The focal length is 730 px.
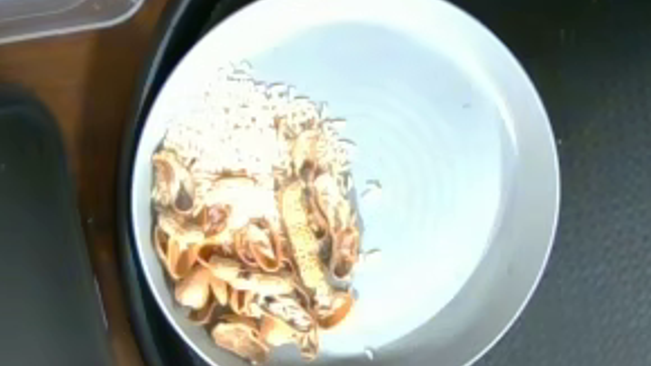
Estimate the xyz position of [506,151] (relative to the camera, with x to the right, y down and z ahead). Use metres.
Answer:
(0.083, -0.014, 0.337)

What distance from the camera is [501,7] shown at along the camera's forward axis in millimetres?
333

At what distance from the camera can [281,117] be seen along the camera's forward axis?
319mm

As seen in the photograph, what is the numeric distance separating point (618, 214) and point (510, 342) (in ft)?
0.265

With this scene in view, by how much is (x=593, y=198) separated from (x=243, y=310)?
0.175 meters

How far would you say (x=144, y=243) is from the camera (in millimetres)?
303

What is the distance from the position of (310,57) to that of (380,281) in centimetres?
10.7

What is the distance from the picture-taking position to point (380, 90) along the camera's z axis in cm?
32.7

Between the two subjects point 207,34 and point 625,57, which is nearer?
point 207,34

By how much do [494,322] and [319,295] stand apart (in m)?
0.082

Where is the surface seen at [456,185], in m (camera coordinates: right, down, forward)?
(0.060, 0.001, 0.338)

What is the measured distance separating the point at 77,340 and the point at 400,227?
0.154 m

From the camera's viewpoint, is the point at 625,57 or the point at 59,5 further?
the point at 625,57

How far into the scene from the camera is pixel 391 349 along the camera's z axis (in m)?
0.342

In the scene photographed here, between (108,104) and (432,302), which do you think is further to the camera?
(432,302)

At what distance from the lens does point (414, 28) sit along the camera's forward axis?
0.323 metres

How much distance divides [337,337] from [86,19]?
17.9 centimetres

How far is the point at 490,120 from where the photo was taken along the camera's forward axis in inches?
13.18

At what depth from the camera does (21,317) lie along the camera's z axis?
31.7 centimetres

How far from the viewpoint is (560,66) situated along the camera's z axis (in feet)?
1.117

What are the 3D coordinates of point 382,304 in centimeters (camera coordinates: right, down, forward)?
(2.6, 5.7, 33.9)
